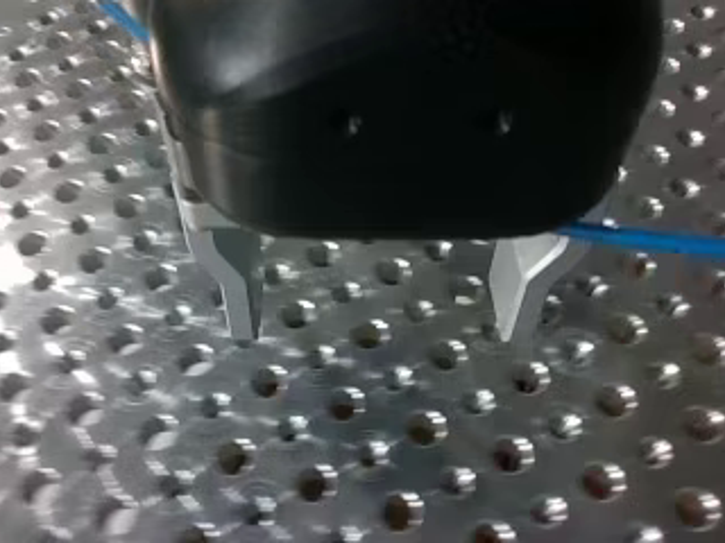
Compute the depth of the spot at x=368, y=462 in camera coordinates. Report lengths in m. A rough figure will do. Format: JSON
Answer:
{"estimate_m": 0.16}
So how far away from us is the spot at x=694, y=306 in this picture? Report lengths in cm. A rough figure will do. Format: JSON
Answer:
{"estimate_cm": 18}
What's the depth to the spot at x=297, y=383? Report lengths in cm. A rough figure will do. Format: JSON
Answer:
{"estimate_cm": 17}
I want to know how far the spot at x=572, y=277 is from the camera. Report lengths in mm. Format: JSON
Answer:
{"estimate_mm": 185}
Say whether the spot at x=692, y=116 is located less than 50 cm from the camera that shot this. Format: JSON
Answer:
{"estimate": true}
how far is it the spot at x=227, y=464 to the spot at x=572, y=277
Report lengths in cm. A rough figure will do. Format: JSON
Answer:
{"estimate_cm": 10}
